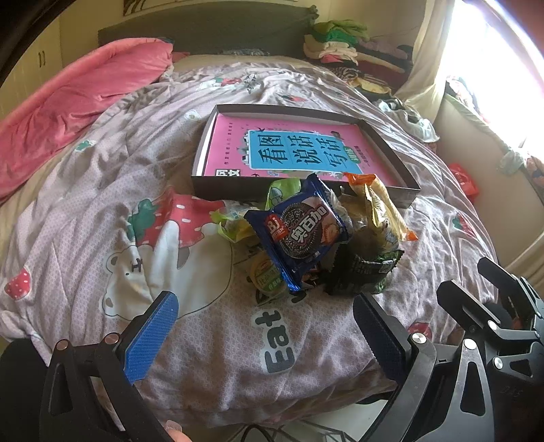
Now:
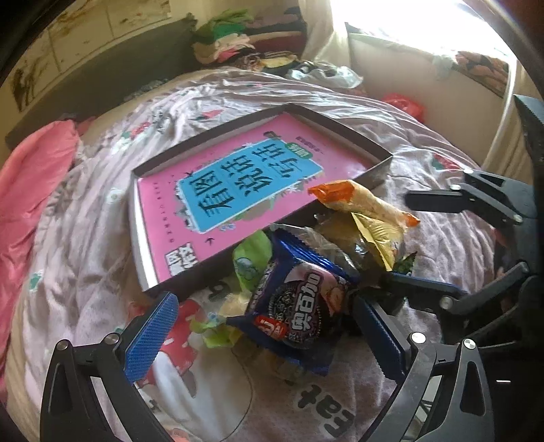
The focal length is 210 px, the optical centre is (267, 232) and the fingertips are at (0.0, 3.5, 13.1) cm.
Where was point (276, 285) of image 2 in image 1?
[295, 202]
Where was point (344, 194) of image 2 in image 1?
[367, 180]
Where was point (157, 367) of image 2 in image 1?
[164, 234]
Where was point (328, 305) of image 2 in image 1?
[323, 234]
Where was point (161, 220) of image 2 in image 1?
[224, 148]
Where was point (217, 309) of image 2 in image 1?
[239, 211]
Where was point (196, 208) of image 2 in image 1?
[255, 152]
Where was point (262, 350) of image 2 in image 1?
[257, 252]
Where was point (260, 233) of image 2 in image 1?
[297, 180]
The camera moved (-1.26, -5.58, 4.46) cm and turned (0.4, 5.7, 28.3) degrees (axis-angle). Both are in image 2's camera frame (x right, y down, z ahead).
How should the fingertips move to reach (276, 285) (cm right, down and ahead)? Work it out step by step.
Match in image 1: (295, 202)
Lens distortion: small
Corrected for the turn = (295, 202) rotated by (-0.4, -5.7, -28.3) degrees = (258, 199)
Disparity in y = 199 - 285 = -86 px
Pixels from centre = 199 - 232 = -33 px
Depth = (focal length × move down - pixels from centre × move ahead) / disparity = (210 × (-5.58) - (-33) × 4.46) / (-86) = (-1171.8 - (-147.18)) / (-86) = -1024.62 / (-86) = 11.9 cm
Right of the camera = (x - centre x) × depth / focal length = (276 - 267) × 11.9 / 210 = 0.5 cm
Down from the camera = (y - centre y) × depth / focal length = (285 - 232) × 11.9 / 210 = 3.0 cm
Offset = (right, down, depth) - fingertips = (0.5, 3.0, 11.9) - (0.0, 3.5, 13.1) = (0.5, -0.5, -1.2) cm
Between the fingers? yes
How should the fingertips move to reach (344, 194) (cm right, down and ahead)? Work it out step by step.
Match in image 1: (367, 180)
Lens distortion: too large to triangulate
Depth ≈ 14.5 cm
Right of the camera ≈ 5.6 cm
Down from the camera ≈ -2.8 cm
Offset = (right, down, depth) - fingertips = (5.6, -2.8, 14.5) - (0.0, 3.5, 13.1) = (5.6, -6.3, 1.4) cm
Between the fingers? no
